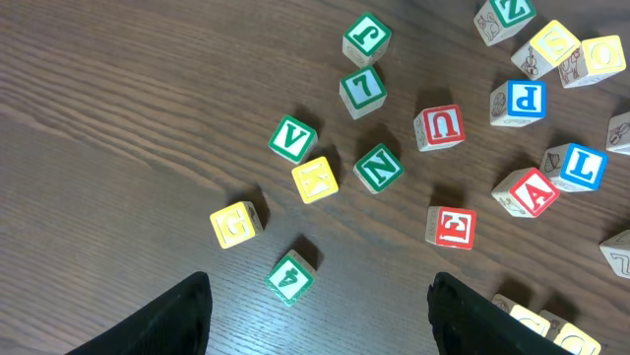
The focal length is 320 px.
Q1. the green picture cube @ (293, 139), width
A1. Maybe 1.3 inches.

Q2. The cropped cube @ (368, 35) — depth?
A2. 10.5 inches or so.

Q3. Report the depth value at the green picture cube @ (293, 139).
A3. That's 10.3 inches.

